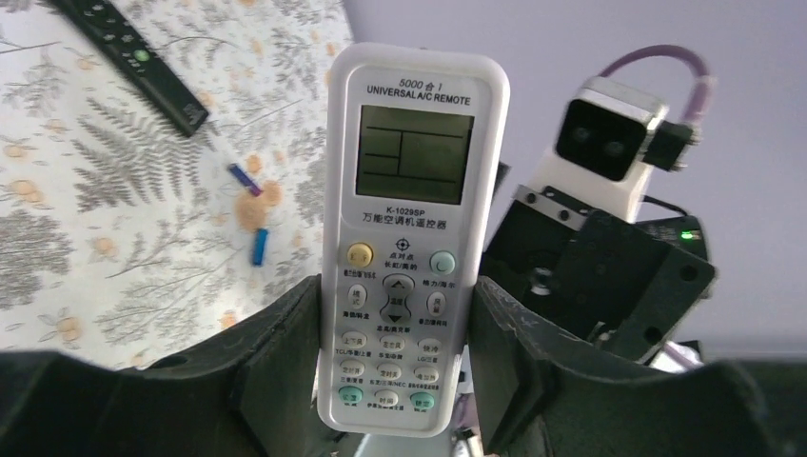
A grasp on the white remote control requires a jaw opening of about 4.7 centimeters.
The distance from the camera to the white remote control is 10.9 centimeters.
